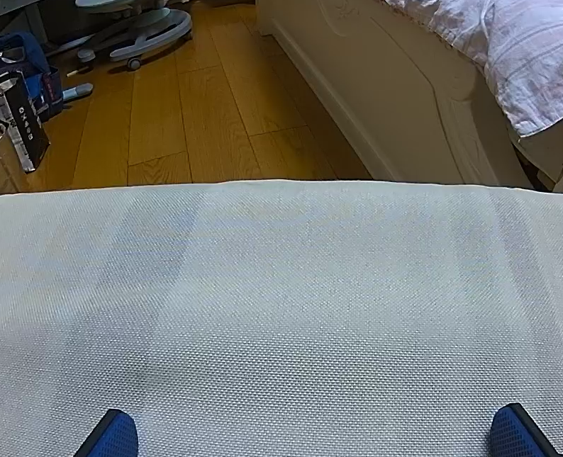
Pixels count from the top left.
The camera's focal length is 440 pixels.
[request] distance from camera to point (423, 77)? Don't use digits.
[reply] seventy-six centimetres
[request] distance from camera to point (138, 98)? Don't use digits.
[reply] one hundred fifty-eight centimetres
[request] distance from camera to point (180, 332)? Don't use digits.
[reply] thirteen centimetres
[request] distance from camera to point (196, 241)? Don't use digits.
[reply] fifteen centimetres
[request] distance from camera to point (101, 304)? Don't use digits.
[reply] thirteen centimetres
